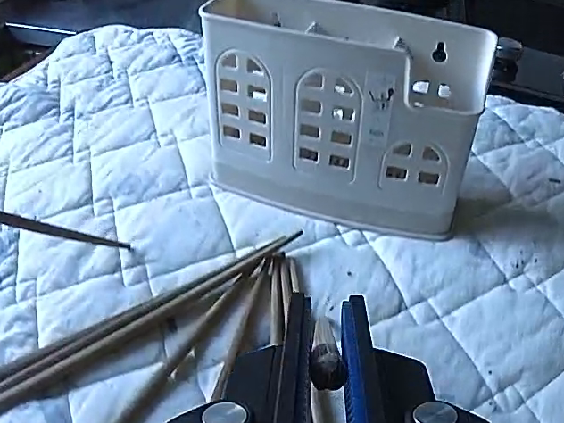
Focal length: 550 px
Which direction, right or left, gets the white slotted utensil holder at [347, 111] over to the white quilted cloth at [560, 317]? right
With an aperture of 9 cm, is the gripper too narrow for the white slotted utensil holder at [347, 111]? yep
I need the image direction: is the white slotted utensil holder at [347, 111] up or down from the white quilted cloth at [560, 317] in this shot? up
